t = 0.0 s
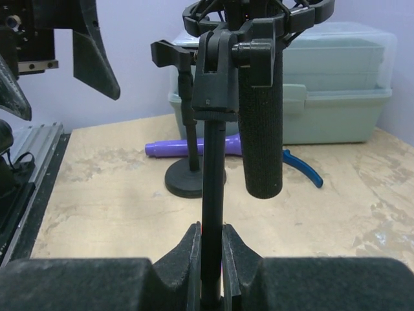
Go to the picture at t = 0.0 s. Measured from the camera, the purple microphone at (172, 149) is 22 inches away.
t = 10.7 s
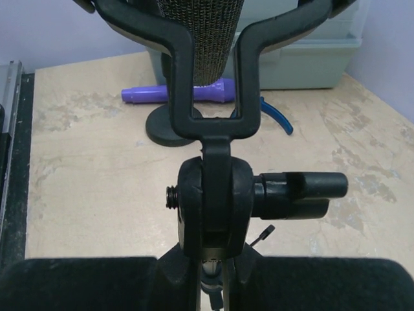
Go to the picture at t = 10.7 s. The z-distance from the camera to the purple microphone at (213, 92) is 22 inches.
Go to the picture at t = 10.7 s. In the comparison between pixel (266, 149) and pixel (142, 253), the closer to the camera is pixel (142, 253).
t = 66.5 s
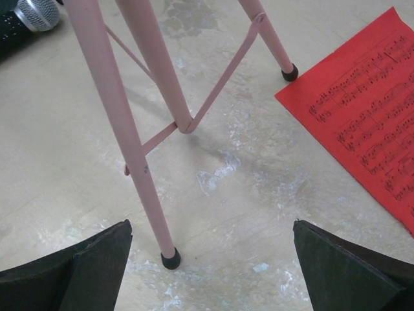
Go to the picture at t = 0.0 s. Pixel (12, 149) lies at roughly 25 inches from the camera.
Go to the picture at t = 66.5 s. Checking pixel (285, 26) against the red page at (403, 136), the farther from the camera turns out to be pixel (285, 26).
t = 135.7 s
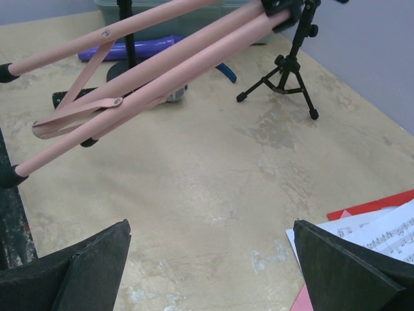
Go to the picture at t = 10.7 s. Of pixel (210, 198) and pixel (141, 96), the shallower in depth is pixel (210, 198).
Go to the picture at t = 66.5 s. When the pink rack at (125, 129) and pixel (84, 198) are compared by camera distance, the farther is pixel (84, 198).
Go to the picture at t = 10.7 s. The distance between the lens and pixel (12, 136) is 21 inches.
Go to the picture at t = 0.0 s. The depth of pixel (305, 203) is 17 inches.
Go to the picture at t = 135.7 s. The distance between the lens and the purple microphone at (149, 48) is 25 inches.
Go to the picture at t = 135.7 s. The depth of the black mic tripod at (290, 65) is 21 inches.
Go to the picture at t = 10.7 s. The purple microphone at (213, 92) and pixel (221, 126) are 19 inches apart.
